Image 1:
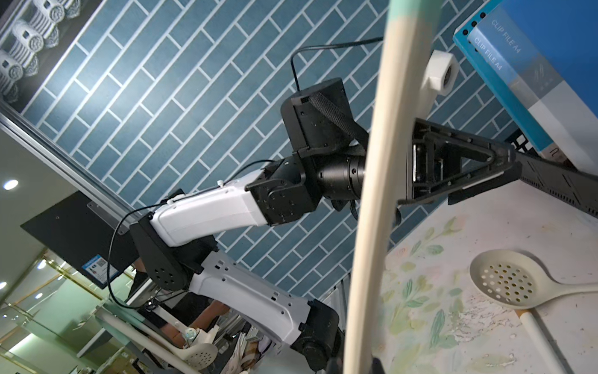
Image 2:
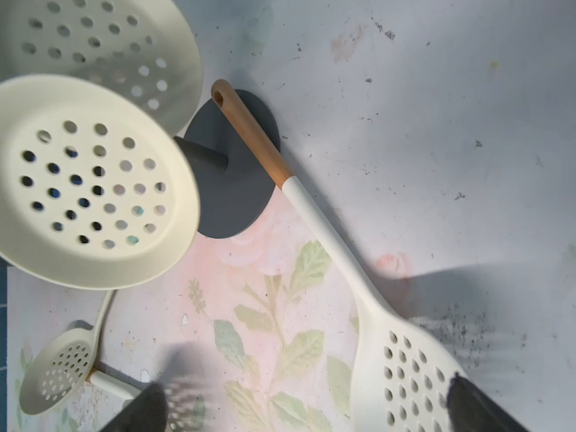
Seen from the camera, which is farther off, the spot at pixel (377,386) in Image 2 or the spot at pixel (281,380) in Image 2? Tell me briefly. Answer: Looks like the spot at pixel (281,380) in Image 2.
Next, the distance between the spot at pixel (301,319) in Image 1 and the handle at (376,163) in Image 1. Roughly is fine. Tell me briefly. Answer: Approximately 0.47 meters.
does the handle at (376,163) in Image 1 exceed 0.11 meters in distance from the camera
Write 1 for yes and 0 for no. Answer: 0
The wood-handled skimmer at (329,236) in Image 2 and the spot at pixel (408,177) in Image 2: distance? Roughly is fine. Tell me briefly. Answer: Estimated: 0.07 meters.
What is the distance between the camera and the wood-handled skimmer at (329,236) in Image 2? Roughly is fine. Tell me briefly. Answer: It's 0.22 meters away.
